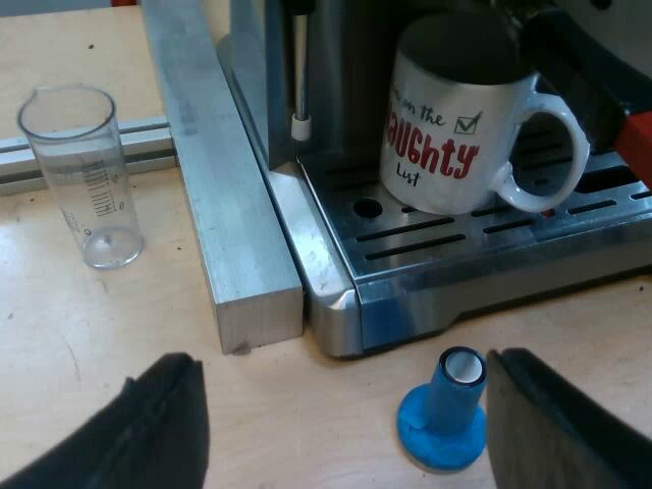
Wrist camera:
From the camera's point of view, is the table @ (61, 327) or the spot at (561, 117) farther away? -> table @ (61, 327)
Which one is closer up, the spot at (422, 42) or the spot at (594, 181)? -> spot at (422, 42)
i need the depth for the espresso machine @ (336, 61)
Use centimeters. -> 37.4
